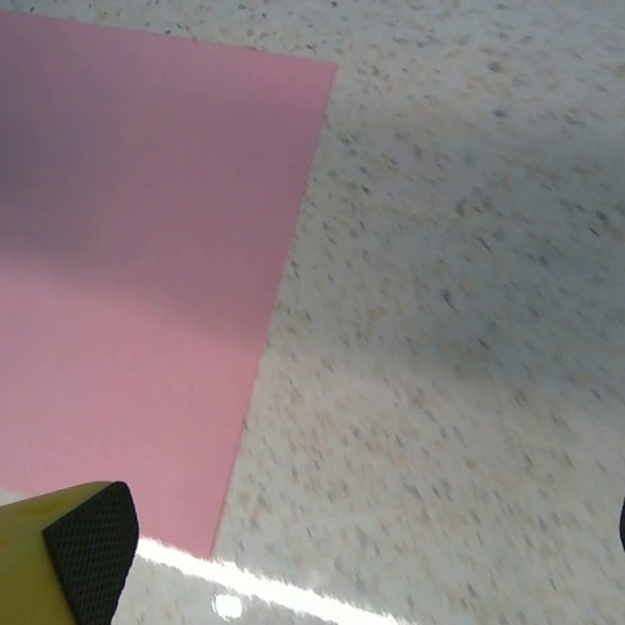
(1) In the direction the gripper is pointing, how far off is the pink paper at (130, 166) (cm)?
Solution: About 13.8 centimetres.
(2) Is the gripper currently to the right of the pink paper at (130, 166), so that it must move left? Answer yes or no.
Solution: Yes.
